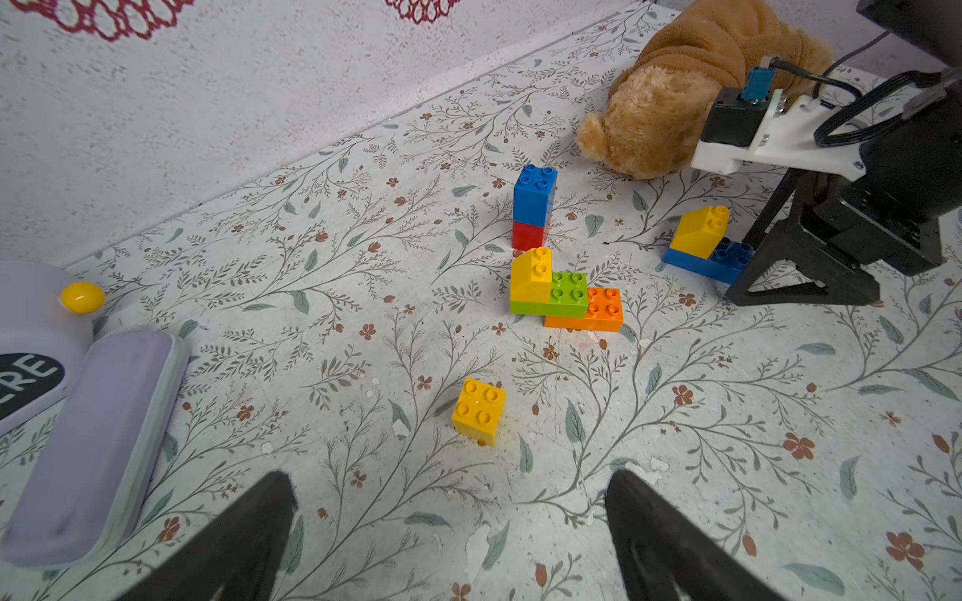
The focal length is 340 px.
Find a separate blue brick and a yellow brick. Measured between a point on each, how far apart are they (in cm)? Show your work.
Separate blue brick: pixel (536, 180), depth ≈ 30.6 cm
Yellow brick: pixel (703, 226), depth ≈ 28.5 cm
Offset in the image plane ≈ 14.4 cm
Depth offset = 30.6 - 28.5 = 2.1 cm
Total distance = √(offset in the image plane² + depth offset²) = √(14.4² + 2.1²) = 14.6 cm
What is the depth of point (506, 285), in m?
0.338
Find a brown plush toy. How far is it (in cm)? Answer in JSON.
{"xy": [699, 57], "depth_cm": 32.4}
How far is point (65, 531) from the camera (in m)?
0.230
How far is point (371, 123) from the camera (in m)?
0.550
